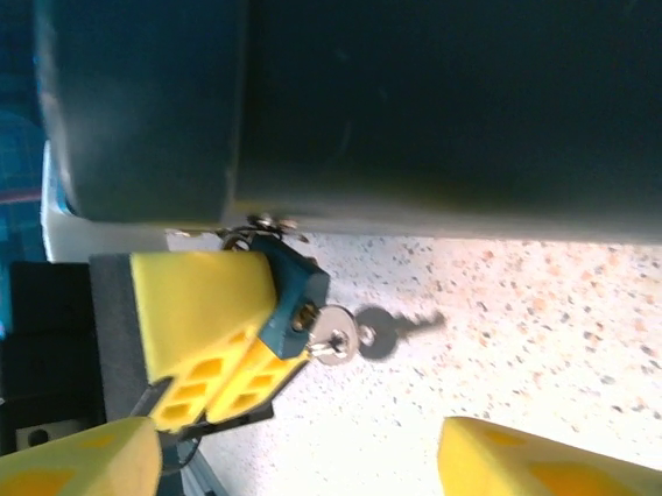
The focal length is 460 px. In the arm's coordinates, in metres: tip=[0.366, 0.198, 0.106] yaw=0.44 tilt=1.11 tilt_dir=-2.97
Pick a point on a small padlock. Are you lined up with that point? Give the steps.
Small padlock: at (295, 298)
Going straight down, the gripper lands at: (583, 349)
Error right in the image ≈ -0.020 m
Error up in the image ≈ 0.024 m
Image right, in the arm's axes = (cos(yaw), sin(yaw)) = (cos(0.44), sin(0.44)) = (0.905, 0.426)
Image up, in the arm's axes = (-sin(yaw), cos(yaw)) = (-0.426, 0.905)
Move = error right × image right + error up × image up = -0.020 × (0.905, 0.426) + 0.024 × (-0.426, 0.905) = (-0.028, 0.013) m
Goal = tip + move = (0.366, 0.198) + (-0.028, 0.013) = (0.338, 0.211) m
Distance to move = √((-0.028)² + 0.013²) = 0.031 m
Lined up (within 0.02 m)? 0.031 ≥ 0.02, so no
